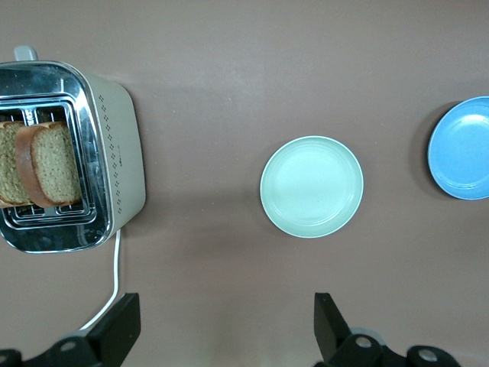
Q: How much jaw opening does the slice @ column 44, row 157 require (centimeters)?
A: 7.3 cm
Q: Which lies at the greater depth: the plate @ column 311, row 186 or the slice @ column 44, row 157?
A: The plate
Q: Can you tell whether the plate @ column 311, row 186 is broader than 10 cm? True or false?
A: True
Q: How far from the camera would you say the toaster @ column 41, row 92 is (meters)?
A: 0.360 m
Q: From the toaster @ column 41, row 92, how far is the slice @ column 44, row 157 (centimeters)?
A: 8.2 cm
